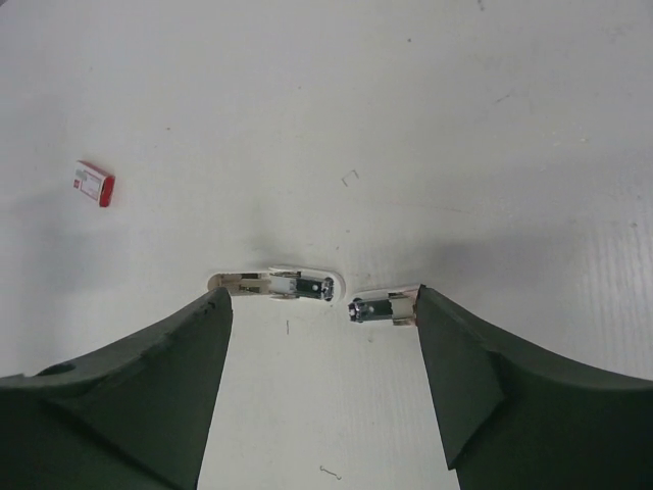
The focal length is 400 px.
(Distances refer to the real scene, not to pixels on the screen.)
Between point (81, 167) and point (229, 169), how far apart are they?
240 millimetres

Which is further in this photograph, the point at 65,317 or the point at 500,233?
the point at 65,317

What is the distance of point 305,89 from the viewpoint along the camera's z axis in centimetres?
33.7

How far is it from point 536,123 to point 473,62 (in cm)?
6.0

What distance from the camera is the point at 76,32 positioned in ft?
1.682

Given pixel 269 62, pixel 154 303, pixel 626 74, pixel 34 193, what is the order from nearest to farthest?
pixel 626 74, pixel 269 62, pixel 154 303, pixel 34 193

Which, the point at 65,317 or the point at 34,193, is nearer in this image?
the point at 65,317

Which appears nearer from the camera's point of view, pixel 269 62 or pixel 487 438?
pixel 487 438

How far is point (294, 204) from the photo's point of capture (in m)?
0.345

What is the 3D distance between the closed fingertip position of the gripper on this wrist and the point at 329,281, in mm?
172

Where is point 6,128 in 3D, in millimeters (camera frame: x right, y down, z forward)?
(-505, -188, 617)

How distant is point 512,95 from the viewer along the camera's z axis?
257mm

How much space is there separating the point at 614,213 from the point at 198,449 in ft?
0.817

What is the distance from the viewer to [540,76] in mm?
248

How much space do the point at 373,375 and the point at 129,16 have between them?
47.8 cm

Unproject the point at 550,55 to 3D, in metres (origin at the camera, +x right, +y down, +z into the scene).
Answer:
(0.139, -0.120, 0.245)

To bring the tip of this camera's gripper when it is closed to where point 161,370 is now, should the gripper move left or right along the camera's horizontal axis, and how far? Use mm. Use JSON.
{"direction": "left", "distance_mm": 35}

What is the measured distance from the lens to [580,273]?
24.0cm

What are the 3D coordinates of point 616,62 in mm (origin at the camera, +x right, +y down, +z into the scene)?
(168, -108, 229)

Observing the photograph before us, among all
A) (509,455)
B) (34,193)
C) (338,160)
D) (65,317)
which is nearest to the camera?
(509,455)

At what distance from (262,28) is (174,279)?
0.264m

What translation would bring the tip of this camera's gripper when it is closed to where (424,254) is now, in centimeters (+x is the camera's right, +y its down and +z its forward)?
(7.2, -1.3, 13.9)

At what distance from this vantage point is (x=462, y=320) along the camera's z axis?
0.353 ft

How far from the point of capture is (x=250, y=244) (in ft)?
1.218

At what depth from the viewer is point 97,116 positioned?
0.493 metres

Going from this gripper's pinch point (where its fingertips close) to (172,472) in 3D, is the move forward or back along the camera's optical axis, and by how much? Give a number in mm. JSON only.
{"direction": "back", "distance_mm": 56}

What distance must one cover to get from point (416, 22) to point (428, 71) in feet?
0.126
